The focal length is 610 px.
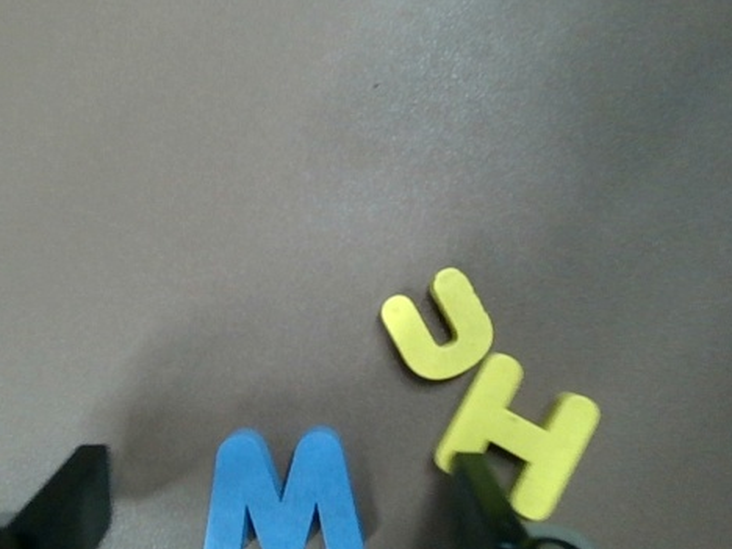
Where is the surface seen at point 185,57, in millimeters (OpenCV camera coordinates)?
(-49, -60, 160)

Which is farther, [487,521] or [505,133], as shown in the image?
[505,133]

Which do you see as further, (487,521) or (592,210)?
(592,210)

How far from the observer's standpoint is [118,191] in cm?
15.7

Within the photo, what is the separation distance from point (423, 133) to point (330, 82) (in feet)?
0.09

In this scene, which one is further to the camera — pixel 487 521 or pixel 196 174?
pixel 196 174

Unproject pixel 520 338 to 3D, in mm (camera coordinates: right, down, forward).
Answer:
(39, 16, 157)

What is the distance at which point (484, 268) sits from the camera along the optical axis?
6.24 inches

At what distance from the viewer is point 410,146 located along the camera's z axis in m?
0.16

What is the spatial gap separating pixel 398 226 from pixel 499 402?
0.05 metres

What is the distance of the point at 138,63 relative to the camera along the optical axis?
160 mm

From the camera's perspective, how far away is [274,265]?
15.7 centimetres

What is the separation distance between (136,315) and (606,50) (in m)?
0.14

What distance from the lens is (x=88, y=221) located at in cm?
15.6

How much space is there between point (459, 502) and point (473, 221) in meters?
0.07

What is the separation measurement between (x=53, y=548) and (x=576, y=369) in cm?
12.5

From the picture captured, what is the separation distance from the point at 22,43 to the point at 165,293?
0.08 meters

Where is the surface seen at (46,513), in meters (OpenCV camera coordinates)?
(-0.063, 0.047, 0.115)

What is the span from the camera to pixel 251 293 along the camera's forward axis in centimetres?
15.6

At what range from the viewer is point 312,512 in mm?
147

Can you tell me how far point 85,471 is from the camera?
0.13 meters
